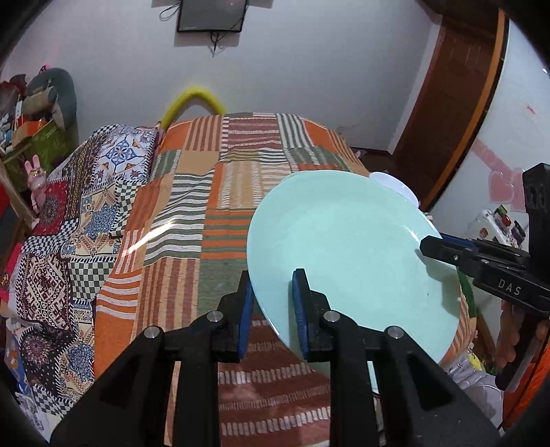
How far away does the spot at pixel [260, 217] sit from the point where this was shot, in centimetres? about 13.3 cm
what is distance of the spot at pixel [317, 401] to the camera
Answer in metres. about 0.178 m
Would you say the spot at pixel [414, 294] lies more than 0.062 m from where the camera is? yes
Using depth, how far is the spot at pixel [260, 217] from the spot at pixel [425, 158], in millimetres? about 2296 mm
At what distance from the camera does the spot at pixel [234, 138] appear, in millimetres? about 659 mm
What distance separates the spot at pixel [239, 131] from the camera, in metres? about 0.676 m
